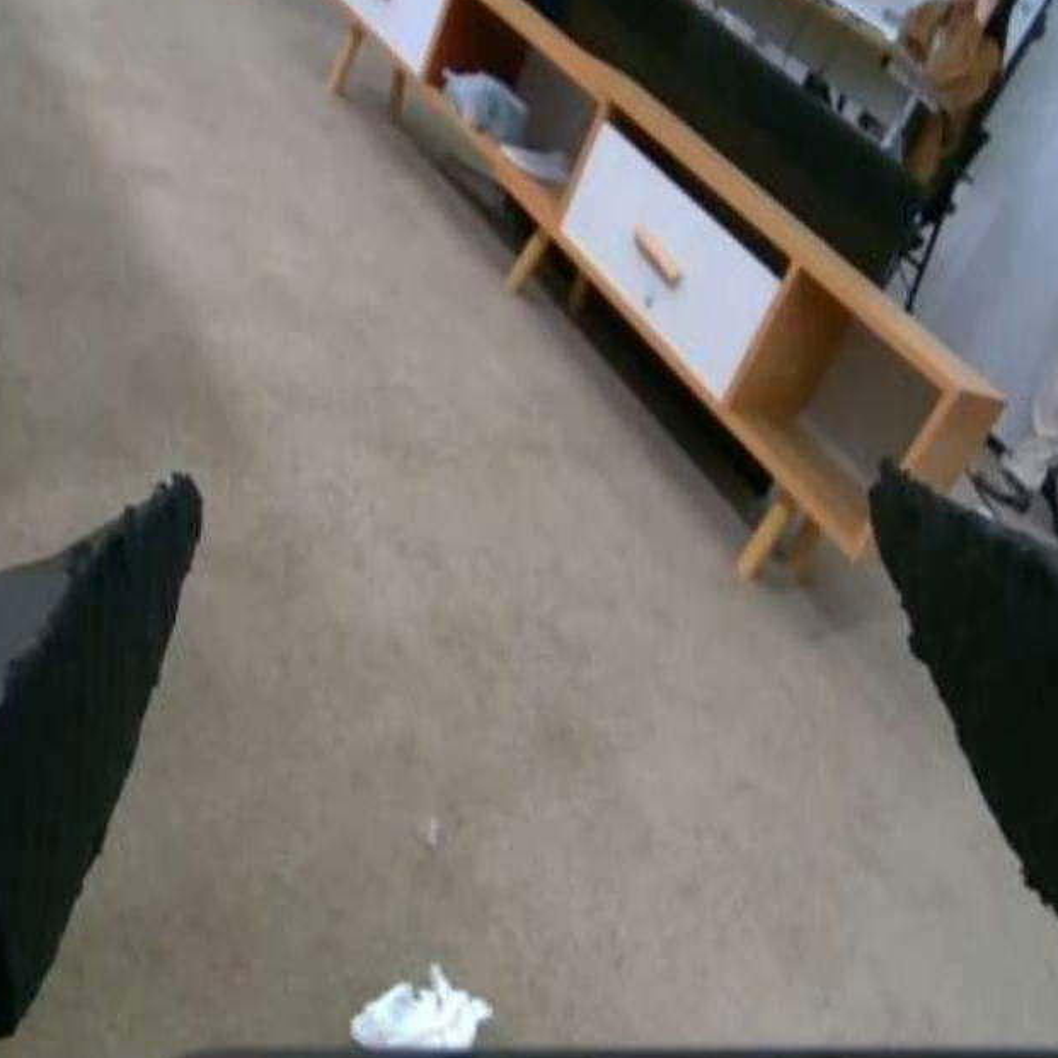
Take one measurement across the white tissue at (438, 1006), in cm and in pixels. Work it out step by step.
Real size: about 9.1 cm
Edges: (365, 1006), (489, 1006)
Size in the image = 489 - 365 = 124 px
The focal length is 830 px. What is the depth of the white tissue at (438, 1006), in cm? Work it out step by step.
Distance = focal length * real size / size in the image = 830 * 9.1 / 124 = 60.9 cm
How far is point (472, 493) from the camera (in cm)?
117.0
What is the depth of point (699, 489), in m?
1.59
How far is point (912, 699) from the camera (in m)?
1.44
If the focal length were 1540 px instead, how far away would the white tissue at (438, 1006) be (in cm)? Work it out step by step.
Distance = focal length * real size / size in the image = 1540 * 9.1 / 124 = 113.0 cm
